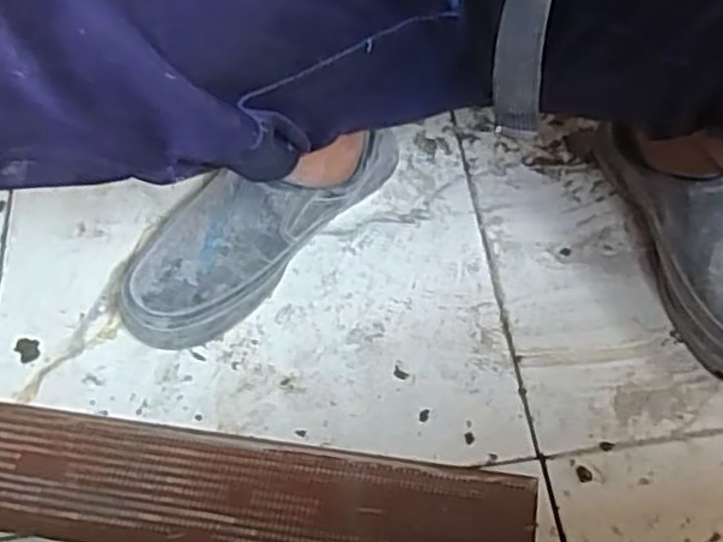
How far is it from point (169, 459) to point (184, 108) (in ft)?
1.073

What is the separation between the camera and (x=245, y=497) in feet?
1.764

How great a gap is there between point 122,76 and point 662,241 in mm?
440

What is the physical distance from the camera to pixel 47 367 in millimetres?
615

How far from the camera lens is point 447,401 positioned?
57.7 centimetres

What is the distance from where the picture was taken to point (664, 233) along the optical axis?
23.03 inches

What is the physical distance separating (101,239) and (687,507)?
1.650ft

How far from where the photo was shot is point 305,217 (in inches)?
23.88

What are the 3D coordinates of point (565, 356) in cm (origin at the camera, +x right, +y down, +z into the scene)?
(15.4, 6.5, 58.9)

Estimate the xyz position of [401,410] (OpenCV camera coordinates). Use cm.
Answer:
(2.9, 10.3, 57.5)

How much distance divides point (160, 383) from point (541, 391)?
0.286 m

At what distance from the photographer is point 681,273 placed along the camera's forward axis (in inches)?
22.44

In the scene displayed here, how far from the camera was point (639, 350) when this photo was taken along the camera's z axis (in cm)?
58.6

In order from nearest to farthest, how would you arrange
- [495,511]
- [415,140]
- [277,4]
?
[277,4] → [495,511] → [415,140]

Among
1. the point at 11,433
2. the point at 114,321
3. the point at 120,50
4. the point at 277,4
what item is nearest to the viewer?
the point at 120,50

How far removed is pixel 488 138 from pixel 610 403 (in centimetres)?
26.8

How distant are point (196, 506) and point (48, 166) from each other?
11.78 inches

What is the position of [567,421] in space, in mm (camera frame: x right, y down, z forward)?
(148, 108, 561)

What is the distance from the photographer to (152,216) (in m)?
0.686

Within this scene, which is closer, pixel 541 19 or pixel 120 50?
pixel 120 50

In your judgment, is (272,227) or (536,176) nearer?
(272,227)

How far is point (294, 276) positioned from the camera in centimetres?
64.4
